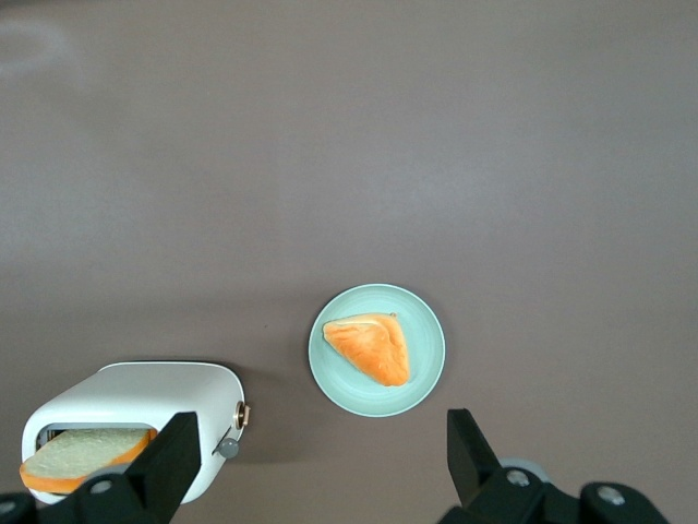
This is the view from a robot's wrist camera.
Q: Which is the smaller object in reality, the pale green plate at <354, 392> or the bread slice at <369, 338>?
A: The bread slice.
Q: Using the wrist camera's axes, express the position of the pale green plate at <354, 392> relative to the bread slice at <369, 338> as left/right, up/down and forward/back distances.
A: 0.020 m to the left, 0.088 m down, 0.040 m forward.
